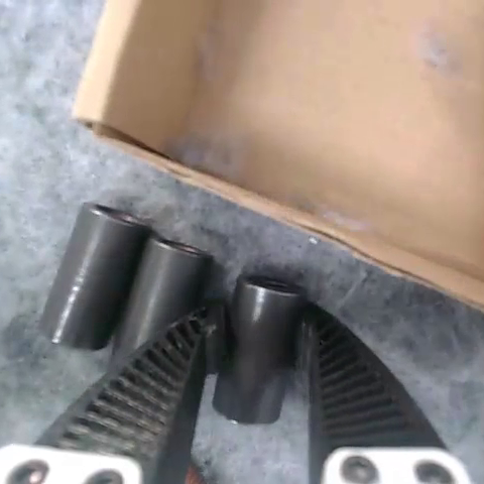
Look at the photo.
how long is the dark metal sleeve seen at column 92, row 282 The longest measurement of the dark metal sleeve seen at column 92, row 282 is around 4 cm.
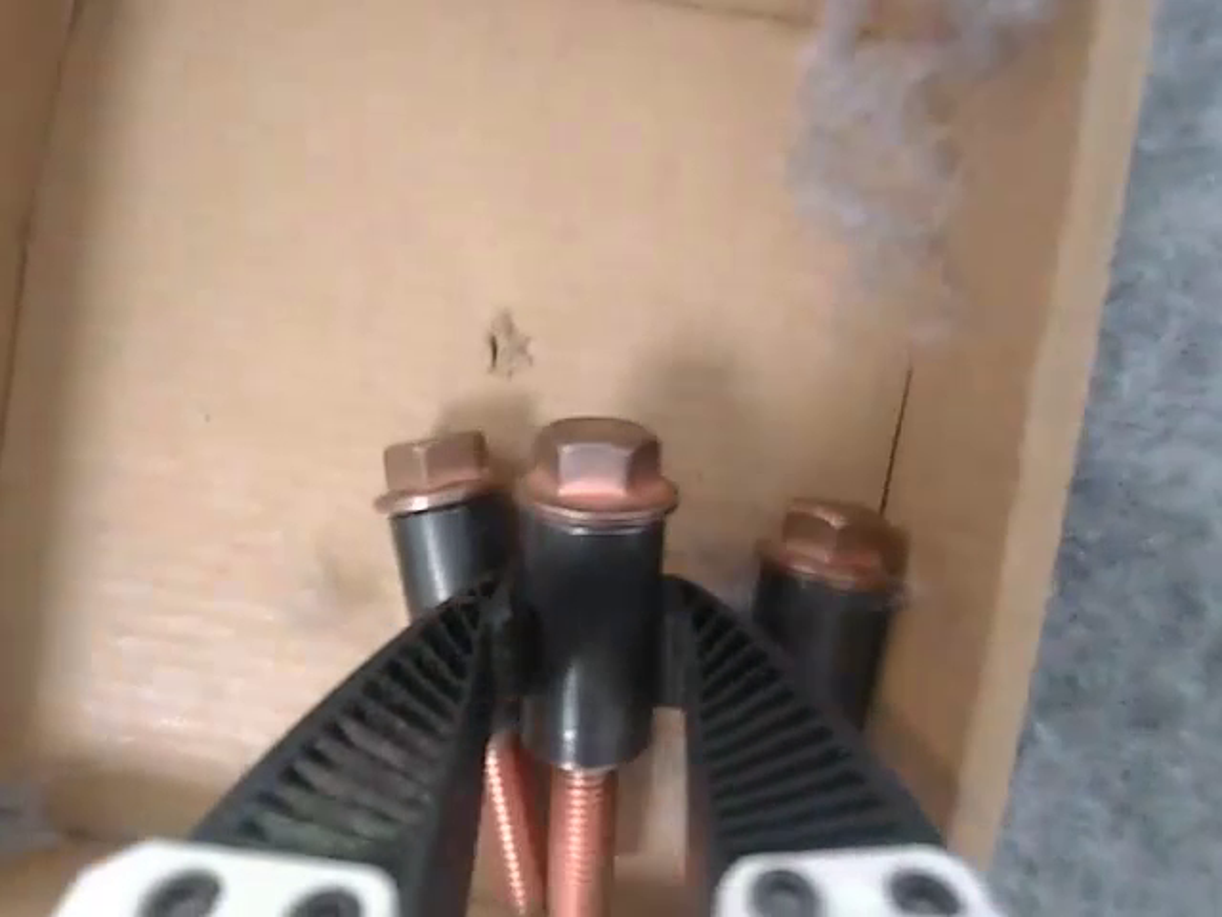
how long is the copper bolt seen at column 837, row 543 The longest measurement of the copper bolt seen at column 837, row 543 is around 2 cm.
